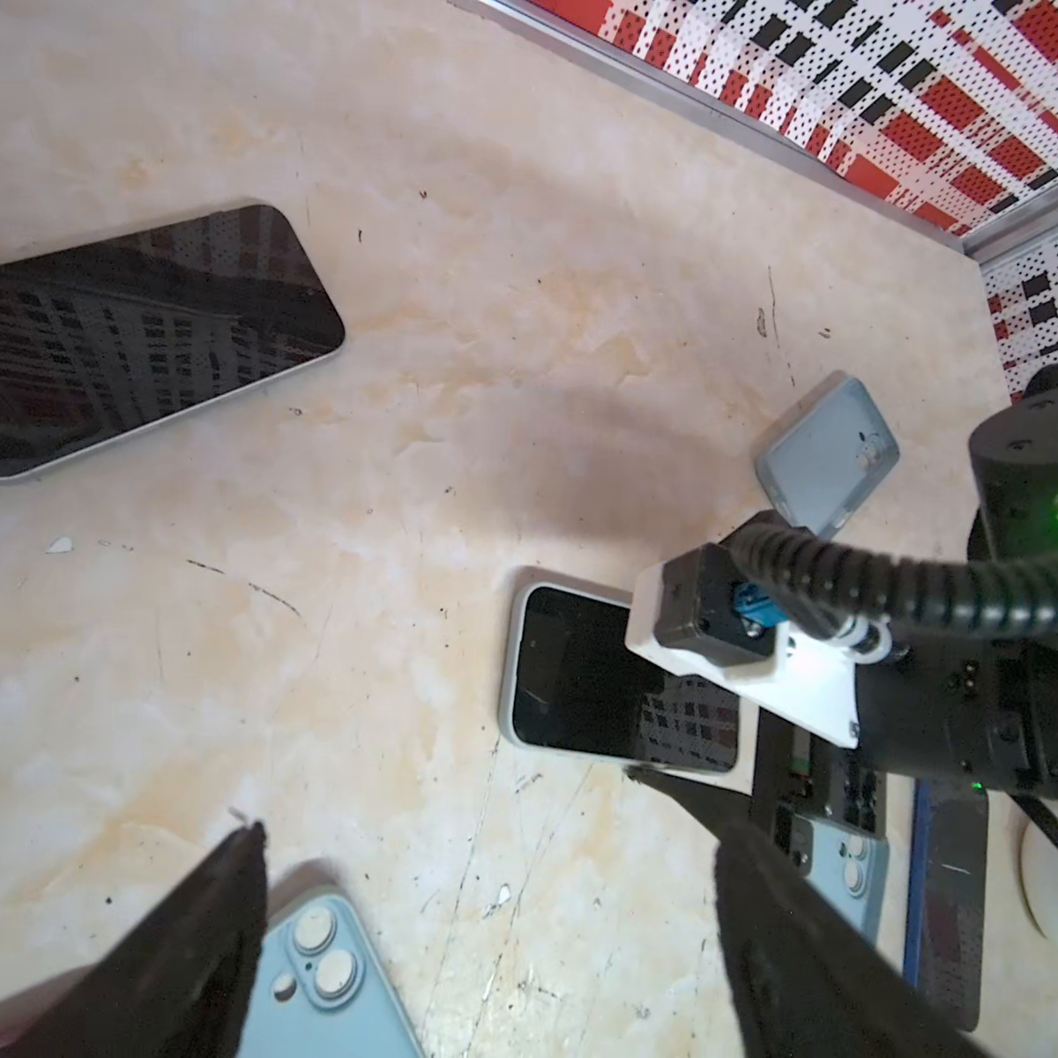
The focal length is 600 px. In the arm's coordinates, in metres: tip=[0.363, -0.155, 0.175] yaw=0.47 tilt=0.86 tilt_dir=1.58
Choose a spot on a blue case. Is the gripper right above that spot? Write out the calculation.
Blue case: at (360, 1023)
Going straight down, the gripper lands at: (294, 774)
Error right in the picture ≈ 0.032 m
Error up in the picture ≈ -0.085 m
Picture right, in the arm's axes = (cos(yaw), sin(yaw)) = (cos(0.47), sin(0.47)) = (0.892, 0.453)
Picture up, in the arm's axes = (-sin(yaw), cos(yaw)) = (-0.453, 0.892)
Move = error right * picture right + error up * picture up = 0.032 * (0.892, 0.453) + (-0.085) * (-0.453, 0.892) = (0.067, -0.061) m
Goal = tip + move = (0.363, -0.155) + (0.067, -0.061) = (0.430, -0.216) m
Length of the move = sqrt(0.067^2 + (-0.061)^2) = 0.091 m
Lined up (within 0.02 m)? 0.091 >= 0.02, so no
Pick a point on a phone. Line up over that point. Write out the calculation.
Phone: at (60, 350)
Going straight down, the gripper lands at: (294, 774)
Error right in the picture ≈ -0.097 m
Error up in the picture ≈ 0.142 m
Picture right, in the arm's axes = (cos(yaw), sin(yaw)) = (cos(0.47), sin(0.47)) = (0.892, 0.453)
Picture up, in the arm's axes = (-sin(yaw), cos(yaw)) = (-0.453, 0.892)
Move = error right * picture right + error up * picture up = -0.097 * (0.892, 0.453) + 0.142 * (-0.453, 0.892) = (-0.151, 0.083) m
Goal = tip + move = (0.363, -0.155) + (-0.151, 0.083) = (0.212, -0.072) m
Length of the move = sqrt((-0.151)^2 + 0.083^2) = 0.172 m
Lined up already (within 0.02 m)? 0.172 >= 0.02, so no
